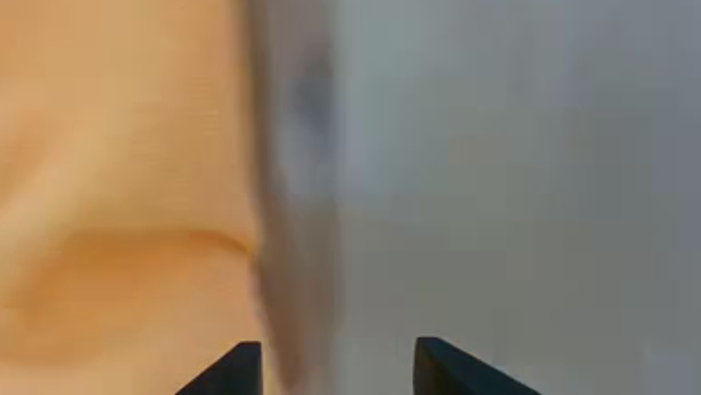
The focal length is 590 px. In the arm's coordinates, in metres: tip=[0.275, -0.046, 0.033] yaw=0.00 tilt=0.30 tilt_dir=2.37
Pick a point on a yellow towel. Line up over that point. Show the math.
Yellow towel: pixel (13, 67)
Where the gripper would land: (358, 314)
Error right in the image: about -0.096 m
Error up in the image: about 0.066 m
Image right, in the arm's axes = (cos(yaw), sin(yaw)) = (cos(0.00), sin(0.00)) = (1.000, 0.000)
Image up, in the arm's axes = (-sin(yaw), cos(yaw)) = (0.000, 1.000)
Move = error right * image right + error up * image up = -0.096 * (1.000, 0.000) + 0.066 * (0.000, 1.000) = (-0.096, 0.066) m
Goal = tip + move = (0.275, -0.046) + (-0.096, 0.066) = (0.179, 0.020) m
Distance to move = sqrt((-0.096)^2 + 0.066^2) = 0.116 m
Lined up to begin with (within 0.02 m)? 0.116 >= 0.02, so no
